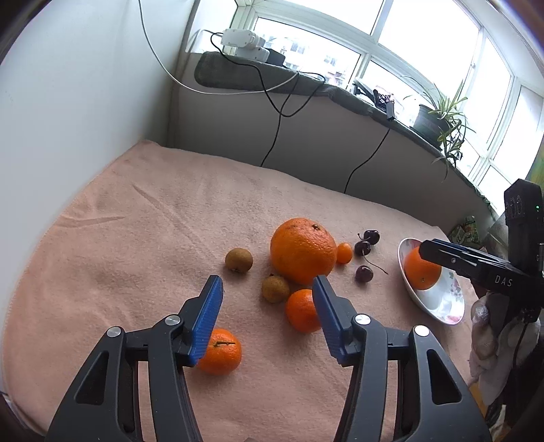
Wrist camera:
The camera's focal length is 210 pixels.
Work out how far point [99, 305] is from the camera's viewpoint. 130 millimeters
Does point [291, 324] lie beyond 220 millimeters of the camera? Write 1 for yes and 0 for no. 0
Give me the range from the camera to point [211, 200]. 277 millimeters
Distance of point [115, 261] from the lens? 167 millimeters
